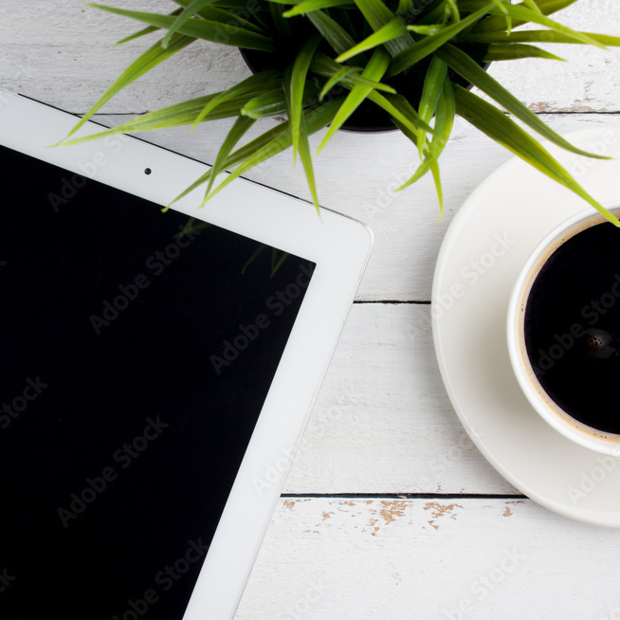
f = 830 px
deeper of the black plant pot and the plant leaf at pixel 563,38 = the black plant pot
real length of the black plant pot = 3.1 inches
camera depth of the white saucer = 13.1 inches
